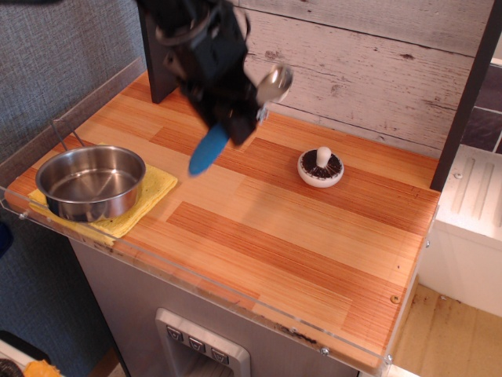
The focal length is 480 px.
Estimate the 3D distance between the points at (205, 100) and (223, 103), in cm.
4.3
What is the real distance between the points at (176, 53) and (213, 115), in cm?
7.6
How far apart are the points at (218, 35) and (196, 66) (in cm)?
2.7
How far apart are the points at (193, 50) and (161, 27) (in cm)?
2.6
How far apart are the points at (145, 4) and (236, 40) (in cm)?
7.5
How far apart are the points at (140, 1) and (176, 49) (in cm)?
4.2
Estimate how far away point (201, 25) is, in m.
0.322
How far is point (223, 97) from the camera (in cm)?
36.5
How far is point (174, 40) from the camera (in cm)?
32.2
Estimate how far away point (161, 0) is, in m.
0.308
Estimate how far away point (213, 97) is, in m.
0.385
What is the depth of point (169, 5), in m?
0.311
